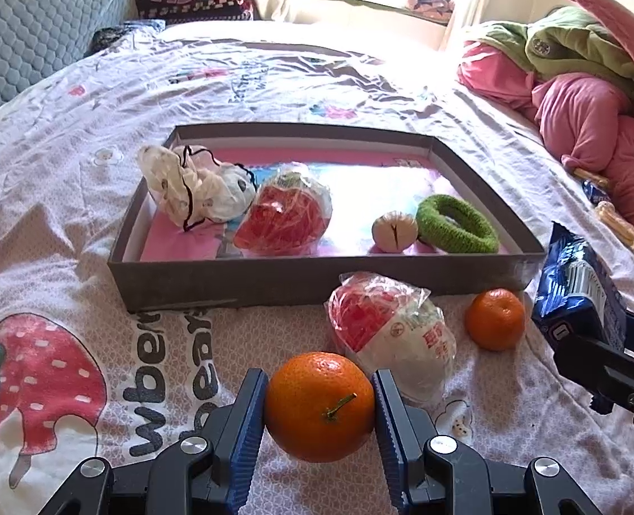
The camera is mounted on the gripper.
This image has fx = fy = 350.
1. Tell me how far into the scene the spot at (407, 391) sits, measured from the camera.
14.2 cm
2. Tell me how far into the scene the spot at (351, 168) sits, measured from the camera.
34.9 cm
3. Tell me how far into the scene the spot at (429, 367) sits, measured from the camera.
14.2 cm
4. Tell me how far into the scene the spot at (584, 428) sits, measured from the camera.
15.6 cm
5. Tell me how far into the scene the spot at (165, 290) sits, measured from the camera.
18.5 cm
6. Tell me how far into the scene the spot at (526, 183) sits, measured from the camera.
43.3 cm
